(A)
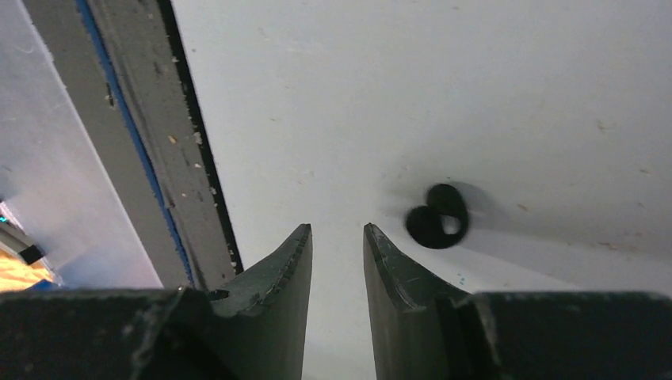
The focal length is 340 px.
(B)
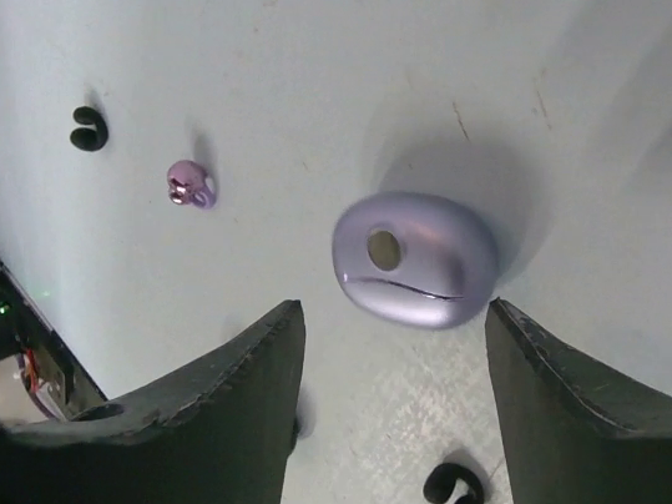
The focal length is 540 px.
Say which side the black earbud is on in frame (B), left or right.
right
